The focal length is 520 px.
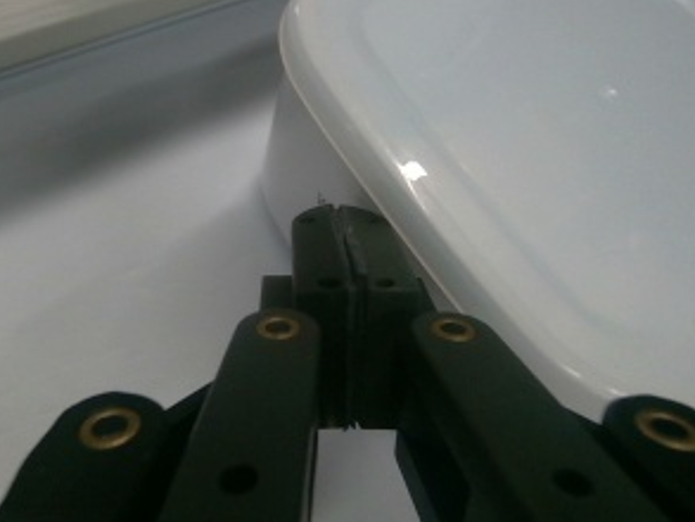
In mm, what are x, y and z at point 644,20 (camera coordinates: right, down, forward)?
(85, -70, 157)

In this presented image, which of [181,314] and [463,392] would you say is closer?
[463,392]

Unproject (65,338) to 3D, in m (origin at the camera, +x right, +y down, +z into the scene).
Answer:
(-0.068, 0.019, 0.119)

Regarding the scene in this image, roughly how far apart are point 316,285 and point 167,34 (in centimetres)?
13.1

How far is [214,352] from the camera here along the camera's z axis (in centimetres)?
12.9

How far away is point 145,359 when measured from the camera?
0.12 meters

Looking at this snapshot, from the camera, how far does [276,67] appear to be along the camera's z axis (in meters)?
0.18

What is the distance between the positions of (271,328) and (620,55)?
0.447 feet

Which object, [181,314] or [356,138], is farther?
[181,314]

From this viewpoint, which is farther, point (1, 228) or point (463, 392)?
point (1, 228)

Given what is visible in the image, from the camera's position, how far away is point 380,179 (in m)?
0.10

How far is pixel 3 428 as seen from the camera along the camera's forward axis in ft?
0.35

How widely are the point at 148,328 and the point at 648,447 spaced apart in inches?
4.20

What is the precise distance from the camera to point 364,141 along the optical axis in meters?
0.10

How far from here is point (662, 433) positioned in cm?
6.4

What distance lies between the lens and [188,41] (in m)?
0.17

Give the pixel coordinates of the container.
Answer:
(558,181)

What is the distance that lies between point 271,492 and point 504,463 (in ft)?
0.08
